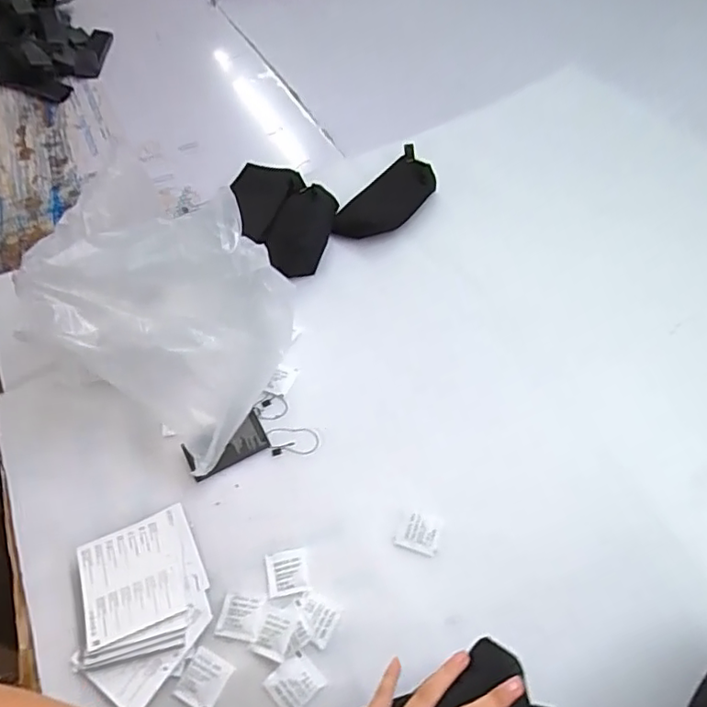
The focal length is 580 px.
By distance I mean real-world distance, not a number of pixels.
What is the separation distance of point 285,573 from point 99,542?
0.19 m

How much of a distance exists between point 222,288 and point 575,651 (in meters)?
0.47

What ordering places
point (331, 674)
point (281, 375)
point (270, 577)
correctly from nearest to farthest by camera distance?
point (331, 674) < point (270, 577) < point (281, 375)

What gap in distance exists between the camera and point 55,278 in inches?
22.88

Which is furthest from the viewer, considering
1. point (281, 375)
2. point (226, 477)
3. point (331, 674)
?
point (281, 375)

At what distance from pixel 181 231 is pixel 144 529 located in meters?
0.30

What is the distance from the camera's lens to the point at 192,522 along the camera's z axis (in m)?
0.60

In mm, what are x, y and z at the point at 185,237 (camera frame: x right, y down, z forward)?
(-162, -112, 554)

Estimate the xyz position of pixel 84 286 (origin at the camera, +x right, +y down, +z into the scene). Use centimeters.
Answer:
(-27.4, -6.8, 58.7)

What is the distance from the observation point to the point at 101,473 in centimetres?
66.8

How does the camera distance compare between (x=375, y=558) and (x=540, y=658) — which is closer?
(x=540, y=658)

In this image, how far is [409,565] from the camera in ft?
1.85

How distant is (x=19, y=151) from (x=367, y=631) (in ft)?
3.40

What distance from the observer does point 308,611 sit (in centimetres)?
53.0

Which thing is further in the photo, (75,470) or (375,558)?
(75,470)

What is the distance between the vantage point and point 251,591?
549 millimetres

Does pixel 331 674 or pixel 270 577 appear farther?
pixel 270 577

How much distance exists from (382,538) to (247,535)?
5.40 inches

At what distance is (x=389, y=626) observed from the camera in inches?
20.89

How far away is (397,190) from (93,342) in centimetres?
52.5

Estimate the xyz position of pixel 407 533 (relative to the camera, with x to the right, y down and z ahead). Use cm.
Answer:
(5.4, 18.0, 57.5)

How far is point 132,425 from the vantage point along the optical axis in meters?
0.69

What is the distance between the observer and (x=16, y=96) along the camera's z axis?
1.20 m
